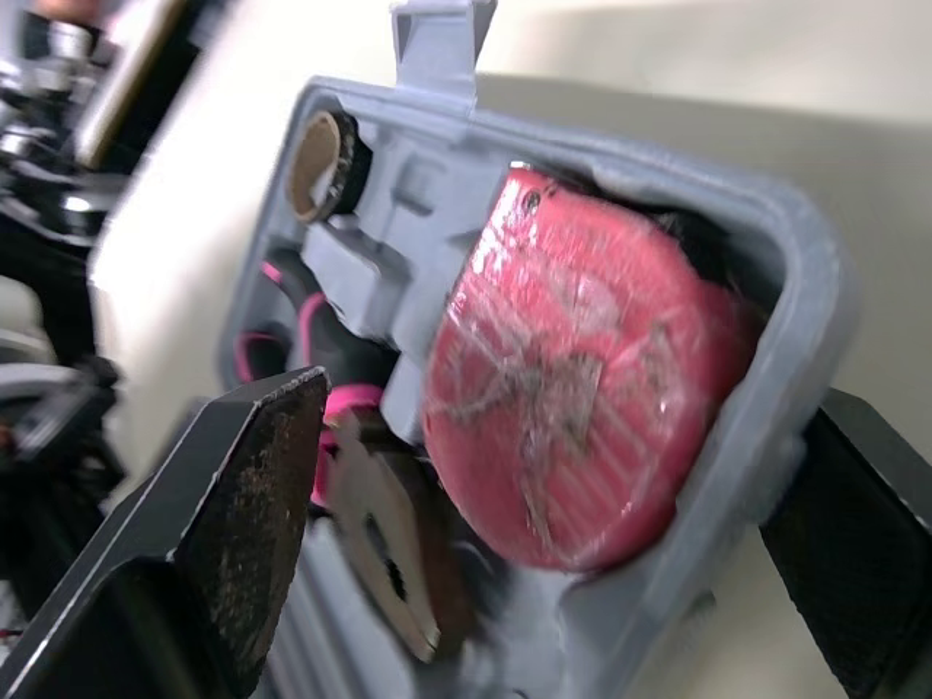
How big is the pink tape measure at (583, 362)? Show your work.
Physical size ≈ 5.8 cm
Edge pixels: (496, 552), (649, 222)
Size in the image = sqrt((649 - 496)^2 + (552 - 222)^2) = 364 px
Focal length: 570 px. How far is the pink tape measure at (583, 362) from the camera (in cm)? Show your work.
Distance from the camera = focal length * physical size / size in the image = 570 * 5.8 / 364 = 9.1 cm
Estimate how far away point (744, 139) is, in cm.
10.9
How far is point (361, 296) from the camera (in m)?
0.143
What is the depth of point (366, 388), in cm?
14.2
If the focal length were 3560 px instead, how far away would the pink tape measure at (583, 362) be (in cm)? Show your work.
Distance from the camera = focal length * physical size / size in the image = 3560 * 5.8 / 364 = 56.7 cm
